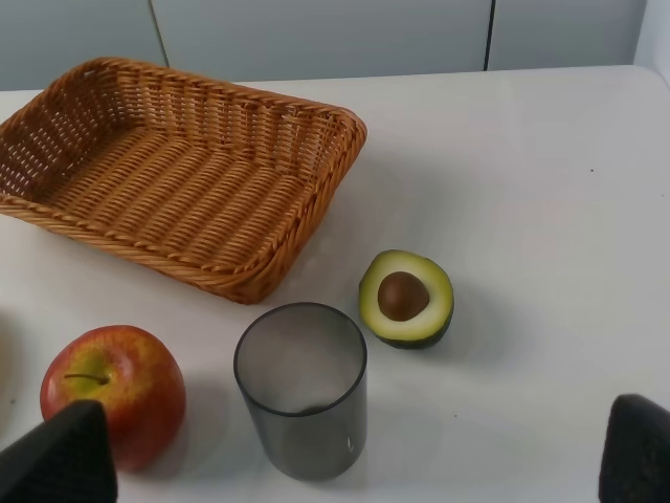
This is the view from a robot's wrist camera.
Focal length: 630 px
The halved avocado seen at (407,298) — how wide is it in reality (inches)? Roughly is fine. Leave out the unit. -> 3
How far away does the halved avocado seen at (407,298) sit from the point where this was shot (inches)? Roughly is fine. Leave out the unit. -> 16
Using depth, how far is the halved avocado seen at (407,298) from the translucent grey cup seen at (303,385) (inches)? Roughly is fine. Leave out the unit. -> 3
What depth would a depth sensor at the camera report for the red apple seen at (112,390) (inches)? Roughly is fine. Leave out the unit. -> 14
